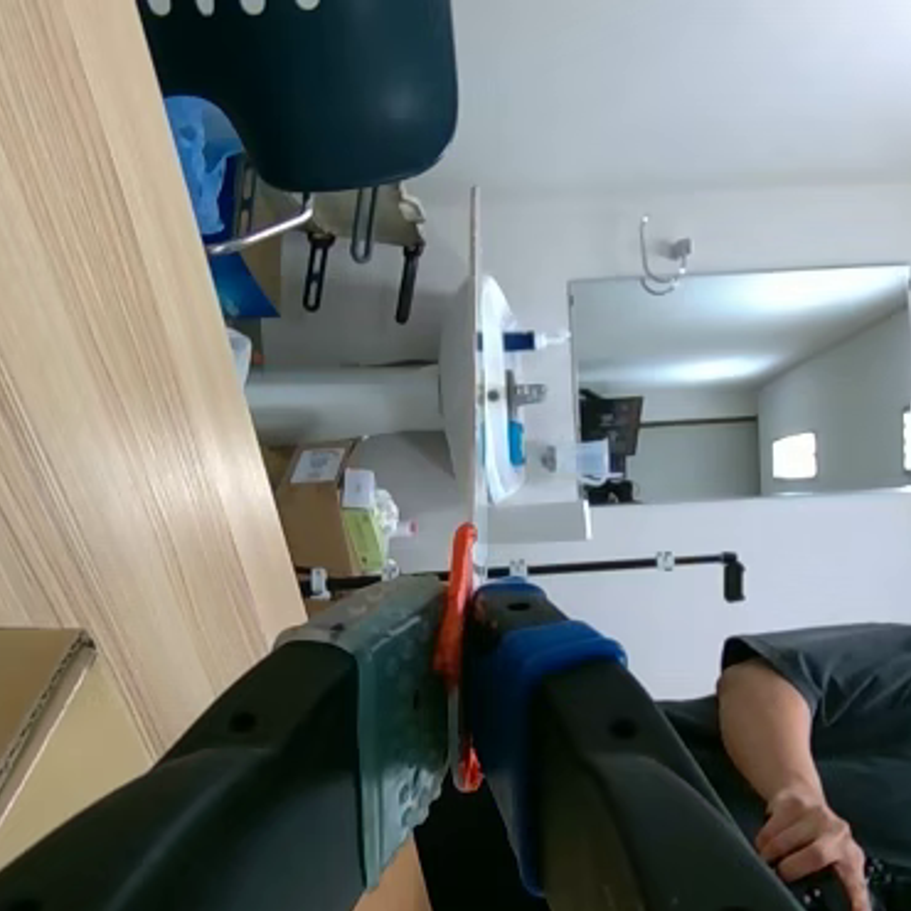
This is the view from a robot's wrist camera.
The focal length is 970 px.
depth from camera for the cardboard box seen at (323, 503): The distance between the camera and the cardboard box seen at (323, 503) comes out to 80.7 inches.
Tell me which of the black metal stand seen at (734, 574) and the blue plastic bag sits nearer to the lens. Between the black metal stand seen at (734, 574) and the blue plastic bag, the one more in the foreground is the blue plastic bag.
